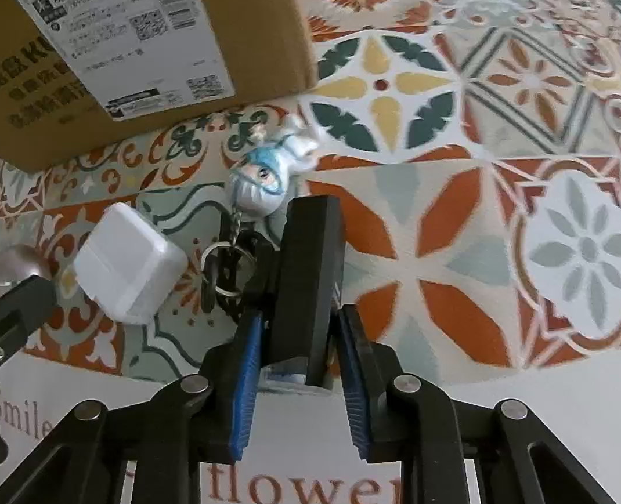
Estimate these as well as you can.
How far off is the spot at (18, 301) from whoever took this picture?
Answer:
9.5 cm
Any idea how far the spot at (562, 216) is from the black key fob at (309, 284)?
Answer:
12.6 cm
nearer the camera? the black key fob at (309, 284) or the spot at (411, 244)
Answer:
The black key fob at (309, 284)
